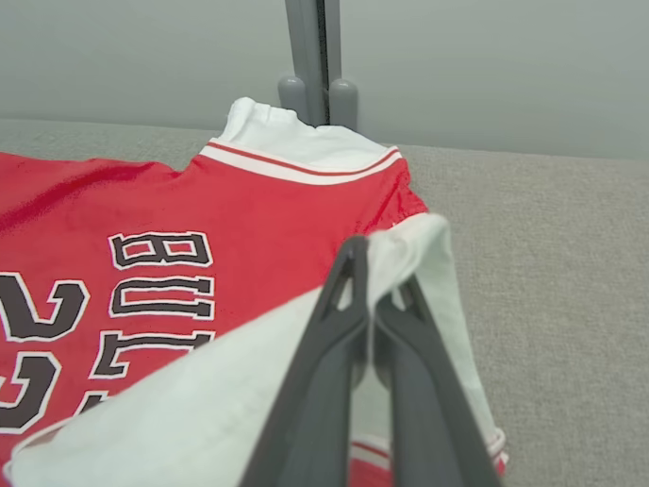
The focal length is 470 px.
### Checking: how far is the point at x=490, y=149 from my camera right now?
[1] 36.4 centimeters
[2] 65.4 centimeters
[2]

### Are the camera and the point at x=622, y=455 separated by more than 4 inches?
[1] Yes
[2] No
[1]

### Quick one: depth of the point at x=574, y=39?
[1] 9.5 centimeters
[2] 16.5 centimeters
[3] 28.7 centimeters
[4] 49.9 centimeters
[4]

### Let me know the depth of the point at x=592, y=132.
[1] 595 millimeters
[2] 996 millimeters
[1]

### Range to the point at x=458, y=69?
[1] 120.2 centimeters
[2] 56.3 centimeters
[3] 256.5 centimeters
[2]

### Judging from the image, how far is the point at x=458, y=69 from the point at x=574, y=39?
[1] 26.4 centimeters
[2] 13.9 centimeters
[2]

